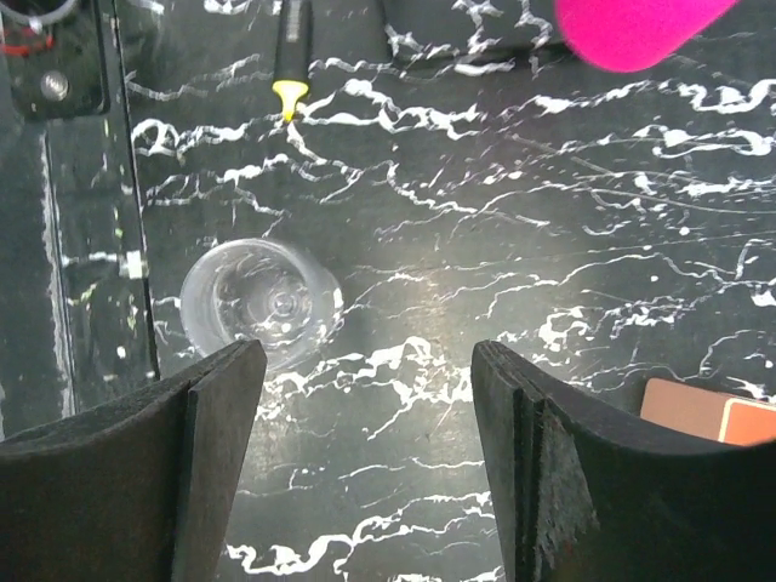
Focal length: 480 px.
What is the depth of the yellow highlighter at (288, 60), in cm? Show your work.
True span: about 2.6 cm
Endpoints: (276, 59), (309, 62)
Span in the image = sqrt((309 - 276)^2 + (62 - 59)^2) = 33 px
Distance = focal length * true span / span in the image = 480 * 2.6 / 33 = 37.8 cm
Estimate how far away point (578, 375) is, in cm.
39.4
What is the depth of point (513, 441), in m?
0.107
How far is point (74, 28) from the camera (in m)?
0.367
